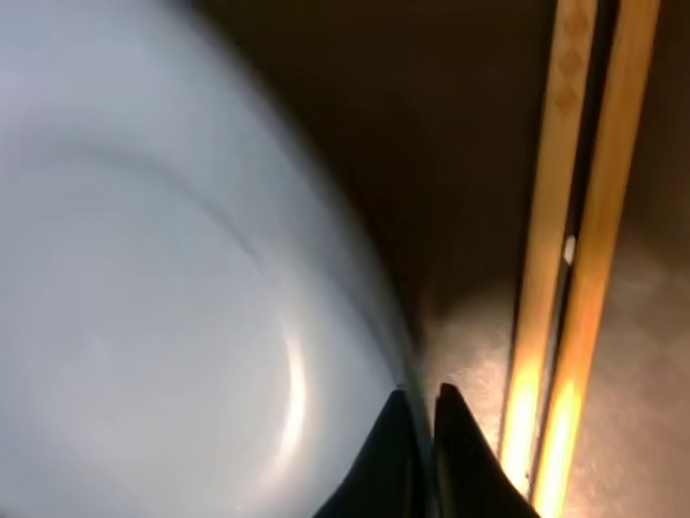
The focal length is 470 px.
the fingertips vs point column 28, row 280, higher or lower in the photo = Lower.
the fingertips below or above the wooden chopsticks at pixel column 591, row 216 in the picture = Below.
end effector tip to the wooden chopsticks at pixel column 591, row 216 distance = 5.9 centimetres.
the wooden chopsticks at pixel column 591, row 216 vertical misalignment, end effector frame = Up: 3.6 centimetres.
